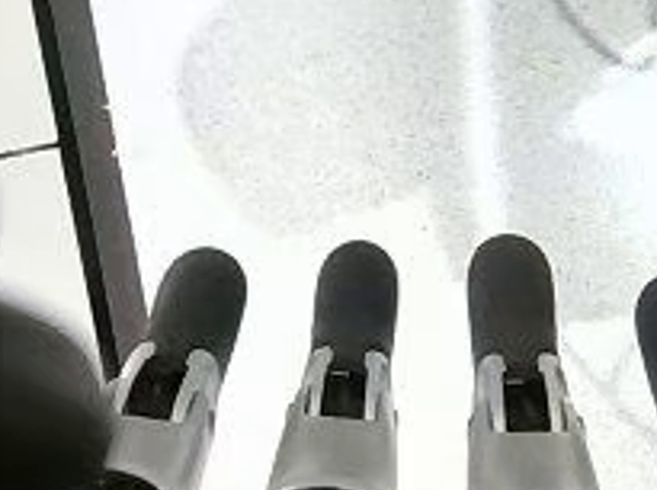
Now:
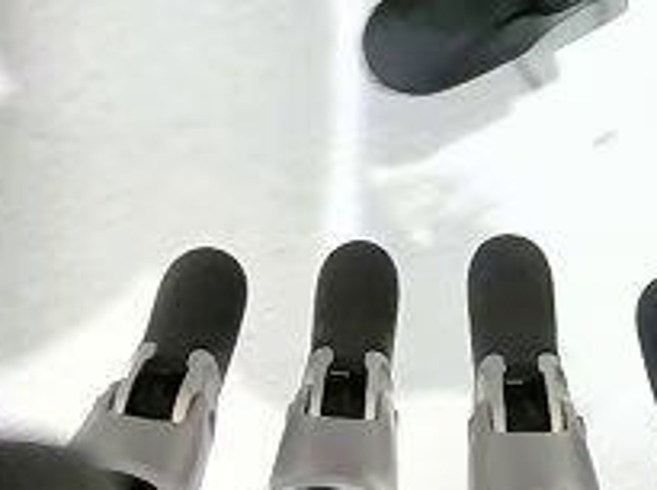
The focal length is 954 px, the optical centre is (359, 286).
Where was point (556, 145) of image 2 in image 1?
out of view
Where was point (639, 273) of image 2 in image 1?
out of view
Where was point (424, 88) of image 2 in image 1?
out of view
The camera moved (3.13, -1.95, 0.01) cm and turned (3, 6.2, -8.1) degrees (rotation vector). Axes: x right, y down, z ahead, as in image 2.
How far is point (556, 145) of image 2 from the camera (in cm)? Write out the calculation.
Same point in image 1: out of view, so can't triangulate
Depth ≈ 53.8 cm
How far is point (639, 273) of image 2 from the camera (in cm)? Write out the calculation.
Same point in image 1: out of view, so can't triangulate
Depth ≈ 54.1 cm
